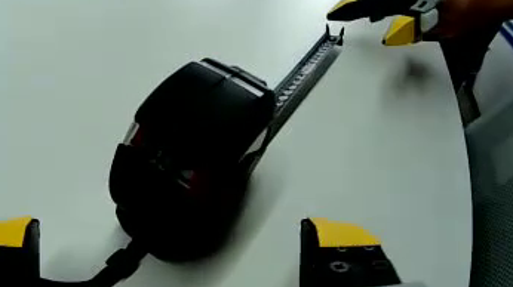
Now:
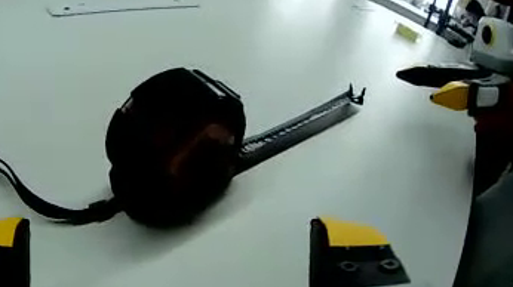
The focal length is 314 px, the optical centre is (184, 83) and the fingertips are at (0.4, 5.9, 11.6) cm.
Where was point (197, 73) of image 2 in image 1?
[211, 64]
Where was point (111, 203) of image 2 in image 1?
[130, 248]
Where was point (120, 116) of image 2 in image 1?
[124, 149]
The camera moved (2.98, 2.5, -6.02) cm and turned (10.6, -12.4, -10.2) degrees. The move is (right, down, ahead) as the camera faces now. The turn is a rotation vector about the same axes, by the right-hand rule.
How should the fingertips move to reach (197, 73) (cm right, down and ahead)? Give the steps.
Same point in image 1: (211, 64)
Lens distortion: small
Corrected for the turn = (211, 64) rotated by (-10.6, 12.4, 10.2) degrees = (280, 134)
Disparity in x = 280 - 197 = 83 px
Pixels from centre = 280 - 184 = 96 px
Depth = (focal length · move right - pixels from centre · move ahead) / disparity = (314 · 2.98 - 96 · (-6.02)) / 83 = (935.72 - (-577.92)) / 83 = 1513.64 / 83 = 18.2 cm
Right of the camera = (x - centre x) · depth / focal length = (197 - 184) · 18.2 / 314 = 0.8 cm
Down from the camera = (y - centre y) · depth / focal length = (73 - 83) · 18.2 / 314 = -0.6 cm
From the fingertips = (right, down, depth) - fingertips = (0.8, -0.6, 18.2) - (0.4, 5.9, 11.6) = (0.4, -6.5, 6.6) cm
Would closing now pinch that exact spot? no
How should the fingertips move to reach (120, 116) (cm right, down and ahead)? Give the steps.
Same point in image 1: (124, 149)
Lens distortion: small
Corrected for the turn = (124, 149) rotated by (-10.6, 12.4, 10.2) degrees = (175, 204)
Disparity in y = 204 - 116 = 88 px
Pixels from centre = 204 - 83 = 121 px
Depth = (focal length · move down - pixels from centre · move ahead) / disparity = (314 · 2.5 - 121 · (-6.02)) / 88 = (785 - (-728.42)) / 88 = 1513.42 / 88 = 17.2 cm
Right of the camera = (x - centre x) · depth / focal length = (120 - 184) · 17.2 / 314 = -3.5 cm
Down from the camera = (y - centre y) · depth / focal length = (116 - 83) · 17.2 / 314 = 1.8 cm
From the fingertips = (right, down, depth) - fingertips = (-3.5, 1.8, 17.2) - (0.4, 5.9, 11.6) = (-3.9, -4.1, 5.6) cm
Would closing now pinch that exact spot? no
